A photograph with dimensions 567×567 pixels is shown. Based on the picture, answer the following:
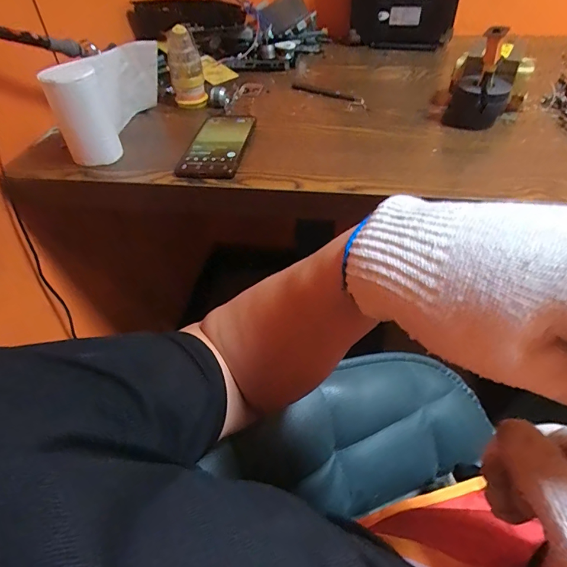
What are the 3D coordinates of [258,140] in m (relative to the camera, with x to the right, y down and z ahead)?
(-0.032, -0.186, 0.522)

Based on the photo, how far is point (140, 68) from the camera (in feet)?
1.875

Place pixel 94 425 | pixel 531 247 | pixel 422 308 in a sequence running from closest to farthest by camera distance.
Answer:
1. pixel 531 247
2. pixel 422 308
3. pixel 94 425

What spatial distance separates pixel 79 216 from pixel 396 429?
1.772ft

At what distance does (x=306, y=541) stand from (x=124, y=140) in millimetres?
579

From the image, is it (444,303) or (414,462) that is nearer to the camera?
(444,303)

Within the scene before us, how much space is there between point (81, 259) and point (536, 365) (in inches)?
28.48

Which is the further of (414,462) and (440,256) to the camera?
(414,462)

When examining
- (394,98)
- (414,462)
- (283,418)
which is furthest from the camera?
(394,98)

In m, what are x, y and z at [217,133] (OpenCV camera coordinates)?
(-0.089, -0.203, 0.542)

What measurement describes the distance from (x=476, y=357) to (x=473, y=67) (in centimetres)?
49.3

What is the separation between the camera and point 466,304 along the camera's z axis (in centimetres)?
16.2

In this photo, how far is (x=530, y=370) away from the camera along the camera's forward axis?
16.7 cm

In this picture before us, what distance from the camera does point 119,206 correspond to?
58.0 centimetres

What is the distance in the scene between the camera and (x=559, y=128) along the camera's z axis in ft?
1.738

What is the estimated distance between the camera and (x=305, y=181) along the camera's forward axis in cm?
46.9

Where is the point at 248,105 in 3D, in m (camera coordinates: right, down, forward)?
(-0.053, -0.269, 0.607)

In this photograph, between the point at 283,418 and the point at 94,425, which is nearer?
the point at 94,425

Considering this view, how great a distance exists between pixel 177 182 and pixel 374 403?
0.351 metres

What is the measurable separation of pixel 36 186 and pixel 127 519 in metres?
0.516

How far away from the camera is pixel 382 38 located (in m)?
0.768

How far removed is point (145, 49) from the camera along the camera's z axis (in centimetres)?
56.5

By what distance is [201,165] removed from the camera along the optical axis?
478 millimetres
